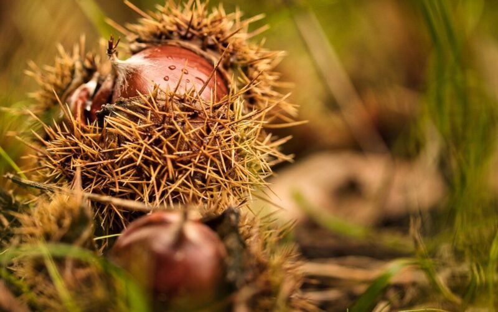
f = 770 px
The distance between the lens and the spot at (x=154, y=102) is 205 millimetres.
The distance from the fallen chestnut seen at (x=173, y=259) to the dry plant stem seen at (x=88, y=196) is 36 millimetres.
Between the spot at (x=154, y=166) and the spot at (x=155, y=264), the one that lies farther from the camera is the spot at (x=154, y=166).
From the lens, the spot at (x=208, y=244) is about 175 millimetres away.
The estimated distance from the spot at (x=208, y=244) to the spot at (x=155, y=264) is 13 millimetres.
